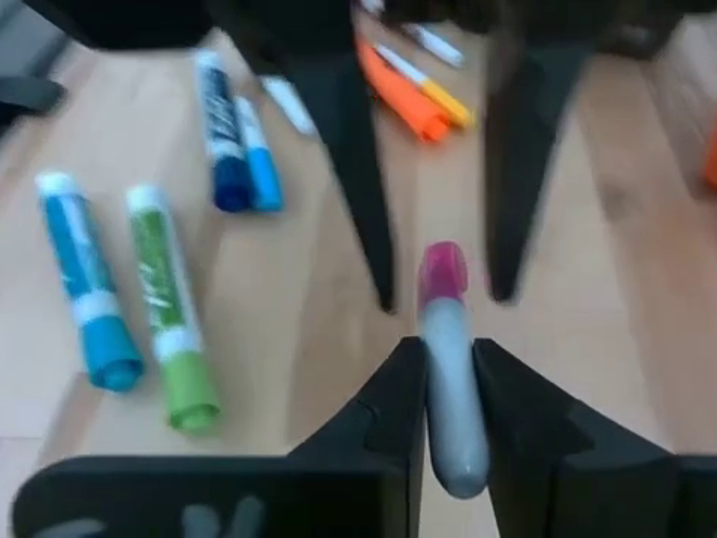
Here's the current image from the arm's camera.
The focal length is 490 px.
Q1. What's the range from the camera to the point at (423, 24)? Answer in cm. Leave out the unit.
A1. 31.5

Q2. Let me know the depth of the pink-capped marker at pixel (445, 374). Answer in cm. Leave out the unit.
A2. 9.2

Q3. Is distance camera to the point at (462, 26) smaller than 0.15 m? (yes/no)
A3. no

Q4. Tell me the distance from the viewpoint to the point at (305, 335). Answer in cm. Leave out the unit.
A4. 19.7

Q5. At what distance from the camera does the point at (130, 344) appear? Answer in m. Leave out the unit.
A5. 0.191

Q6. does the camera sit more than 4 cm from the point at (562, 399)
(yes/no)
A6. yes

